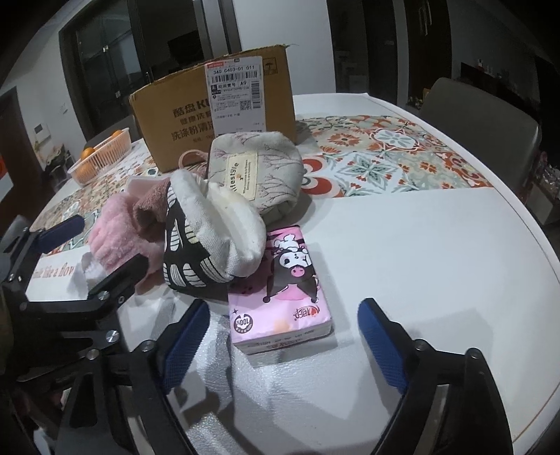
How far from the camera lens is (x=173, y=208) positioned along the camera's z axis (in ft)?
0.34

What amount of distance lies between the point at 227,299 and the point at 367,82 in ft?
12.33

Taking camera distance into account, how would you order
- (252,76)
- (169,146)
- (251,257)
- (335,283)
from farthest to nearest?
(169,146) → (252,76) → (335,283) → (251,257)

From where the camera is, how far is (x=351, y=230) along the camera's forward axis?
17.2 cm

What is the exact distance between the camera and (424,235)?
0.16 metres

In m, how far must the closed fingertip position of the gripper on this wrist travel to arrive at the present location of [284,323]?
0.03

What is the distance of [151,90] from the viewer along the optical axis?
0.655ft

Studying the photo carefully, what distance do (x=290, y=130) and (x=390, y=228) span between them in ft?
0.65

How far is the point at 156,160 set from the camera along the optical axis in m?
0.29

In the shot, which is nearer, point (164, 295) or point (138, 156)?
point (164, 295)

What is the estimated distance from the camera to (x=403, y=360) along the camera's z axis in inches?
2.42

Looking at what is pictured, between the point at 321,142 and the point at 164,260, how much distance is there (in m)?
0.27

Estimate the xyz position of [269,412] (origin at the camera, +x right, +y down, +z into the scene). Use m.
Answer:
(-0.007, 0.093, 0.090)

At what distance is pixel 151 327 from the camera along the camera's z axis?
0.433 feet

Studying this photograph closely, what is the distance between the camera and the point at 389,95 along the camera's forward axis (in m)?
2.19

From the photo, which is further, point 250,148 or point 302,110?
point 302,110

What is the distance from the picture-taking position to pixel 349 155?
0.853ft

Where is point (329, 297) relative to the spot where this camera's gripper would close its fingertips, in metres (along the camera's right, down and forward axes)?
(0.029, 0.000, 0.006)

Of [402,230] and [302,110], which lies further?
[302,110]

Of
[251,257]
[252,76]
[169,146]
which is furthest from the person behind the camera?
[169,146]

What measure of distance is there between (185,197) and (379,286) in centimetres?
13.0

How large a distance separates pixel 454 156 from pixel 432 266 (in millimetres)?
251

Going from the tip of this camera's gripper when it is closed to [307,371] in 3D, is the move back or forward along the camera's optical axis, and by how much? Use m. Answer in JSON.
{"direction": "back", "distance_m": 0.024}

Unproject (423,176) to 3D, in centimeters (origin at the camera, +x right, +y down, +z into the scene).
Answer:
(17.0, -7.8, 21.3)

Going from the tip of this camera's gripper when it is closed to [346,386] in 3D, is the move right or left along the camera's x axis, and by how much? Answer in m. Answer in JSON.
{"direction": "right", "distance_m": 0.034}

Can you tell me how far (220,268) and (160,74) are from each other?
13.814 ft

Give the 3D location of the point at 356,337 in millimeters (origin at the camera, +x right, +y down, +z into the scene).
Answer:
(44, 57, 114)
